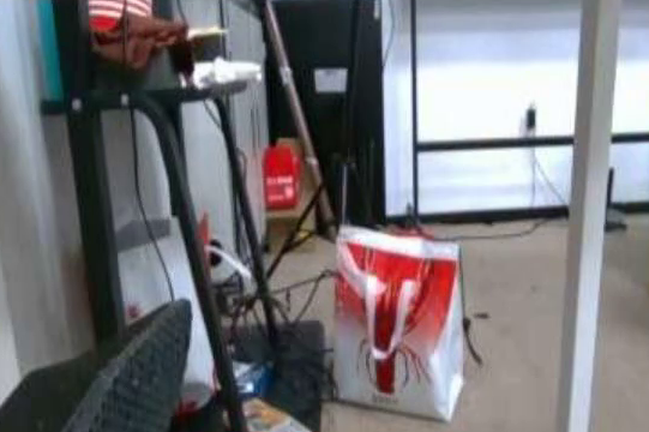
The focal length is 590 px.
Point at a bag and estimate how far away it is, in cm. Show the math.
Location: (398, 341)
Endpoints: (335, 322), (461, 325)
Span in pixels = sqrt((461 - 335)^2 + (325 - 322)^2) = 126 px
True span: about 29.1 cm
Depth = focal length * true span / span in pixels = 590 * 29.1 / 126 = 136.3 cm
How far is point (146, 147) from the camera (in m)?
1.250
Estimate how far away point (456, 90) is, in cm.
289.2
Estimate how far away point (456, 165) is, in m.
2.976
